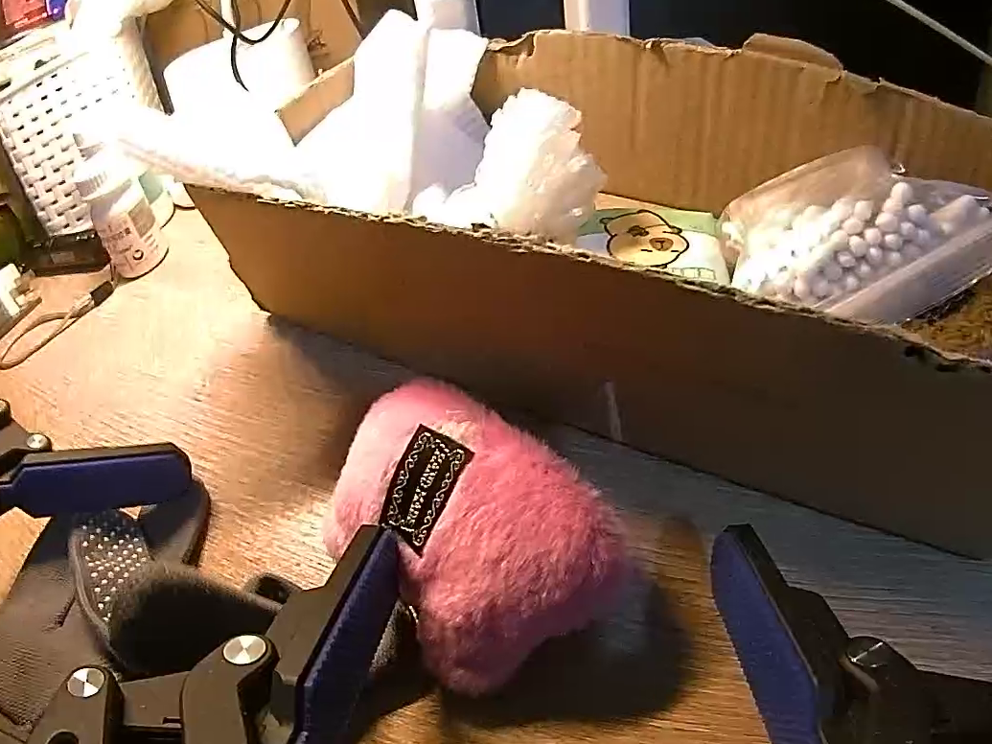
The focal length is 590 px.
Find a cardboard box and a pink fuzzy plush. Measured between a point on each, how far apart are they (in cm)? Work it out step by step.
Cardboard box: pixel (686, 363), depth ≈ 11.3 cm
Pink fuzzy plush: pixel (481, 547), depth ≈ 10.8 cm
Difference across the image ≈ 5.3 cm
Depth difference = 11.3 − 10.8 = 0.5 cm
Distance = √(difference across the image² + depth difference²) = √(5.3² + 0.5²) = 5.3 cm
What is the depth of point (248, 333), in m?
0.204
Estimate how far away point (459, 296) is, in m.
0.130
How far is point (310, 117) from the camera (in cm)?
19.6
